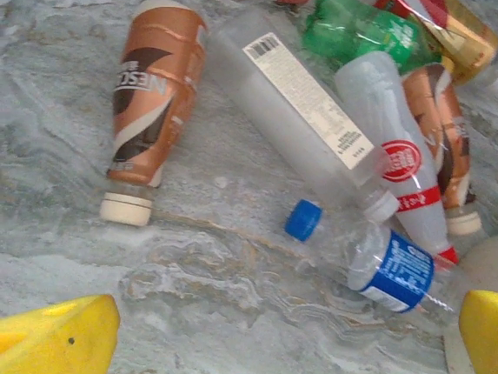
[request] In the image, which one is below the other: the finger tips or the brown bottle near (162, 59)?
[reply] the finger tips
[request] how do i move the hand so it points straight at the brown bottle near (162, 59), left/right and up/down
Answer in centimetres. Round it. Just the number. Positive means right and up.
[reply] [-9, +5]
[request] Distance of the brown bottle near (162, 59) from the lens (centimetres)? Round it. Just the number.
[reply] 24
